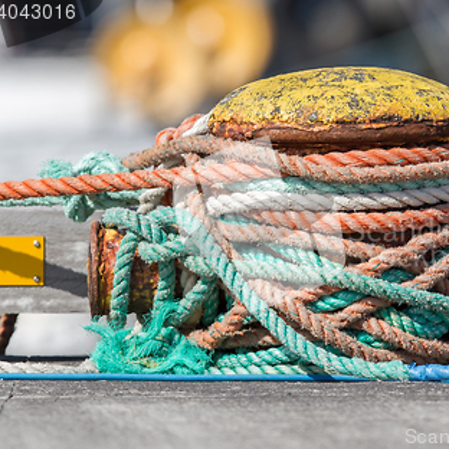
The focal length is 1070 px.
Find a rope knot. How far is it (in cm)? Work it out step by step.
Position in the image: (89, 167)
Opposite edges: (41, 170), (137, 196)
Size in the image = √((137 − 41)² + (196 − 170)²) = 99 px
True size ≈ 12.1 cm
Depth = focal length × true size ÷ size in the image = 1070 × 12.1 ÷ 99 = 130.8 cm
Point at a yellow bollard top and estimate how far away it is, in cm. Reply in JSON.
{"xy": [347, 111], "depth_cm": 115.2}
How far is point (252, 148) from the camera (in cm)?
115.8
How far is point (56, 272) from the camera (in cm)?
134.8
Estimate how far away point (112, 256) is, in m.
1.203
